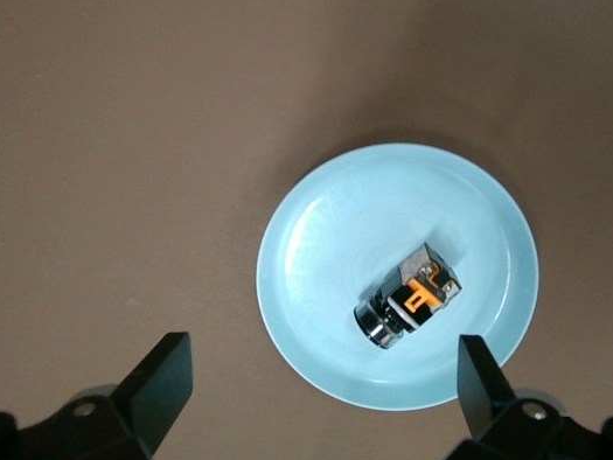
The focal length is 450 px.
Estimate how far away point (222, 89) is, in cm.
29.4
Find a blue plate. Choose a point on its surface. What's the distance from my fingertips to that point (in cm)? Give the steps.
Where the fingertips would meet: at (325, 359), depth ≈ 16.4 cm
Blue plate: at (382, 200), depth ≈ 30.0 cm
Ahead = object depth − fingertip depth = 30.0 − 16.4 = 13.6 cm
Right of the fingertips ≈ 2.9 cm
Down from the fingertips ≈ -5.4 cm
Total distance = √(ahead² + right² + down²) = √(13.6² + 2.9² + (-5.4)²) = 14.9 cm
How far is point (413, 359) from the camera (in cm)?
32.0
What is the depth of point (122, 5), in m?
0.285
